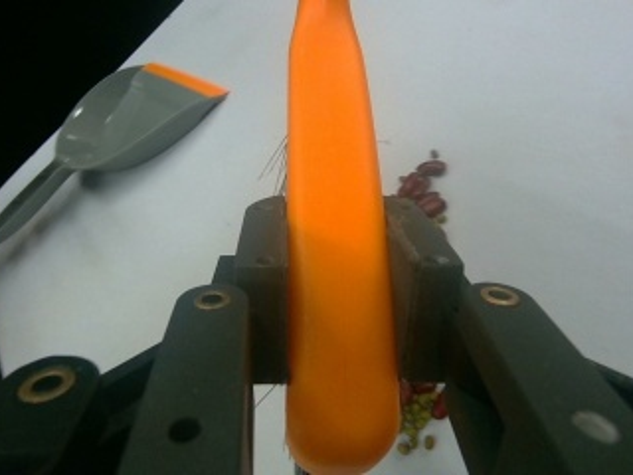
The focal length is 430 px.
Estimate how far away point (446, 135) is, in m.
0.259
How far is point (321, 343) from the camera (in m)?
0.086
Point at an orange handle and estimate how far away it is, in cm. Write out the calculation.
Position in the image: (343, 410)
Edges: (289, 237), (384, 237)
Size in pixels = 384 - 289 = 95 px
Actual size ≈ 2.0 cm
Distance from the camera = focal length * actual size / size in pixels = 430 * 2.0 / 95 = 9.1 cm
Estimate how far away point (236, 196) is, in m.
0.319
